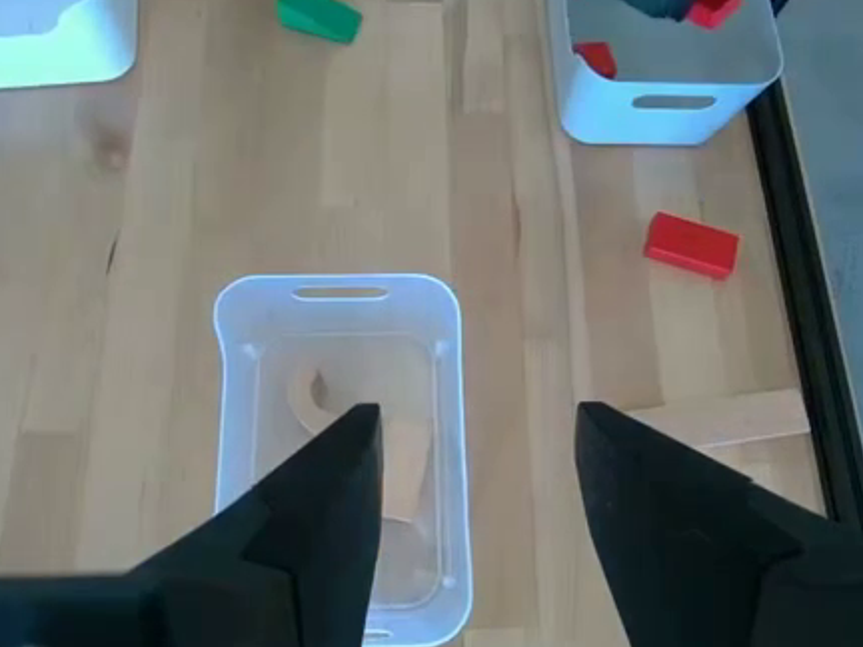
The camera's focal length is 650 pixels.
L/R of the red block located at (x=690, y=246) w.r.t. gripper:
right
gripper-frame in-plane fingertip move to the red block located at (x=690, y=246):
0.18 m to the right; 0.05 m down
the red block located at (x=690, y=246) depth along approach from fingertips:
0.36 m
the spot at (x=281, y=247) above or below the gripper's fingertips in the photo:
above
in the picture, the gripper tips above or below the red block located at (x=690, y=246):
below
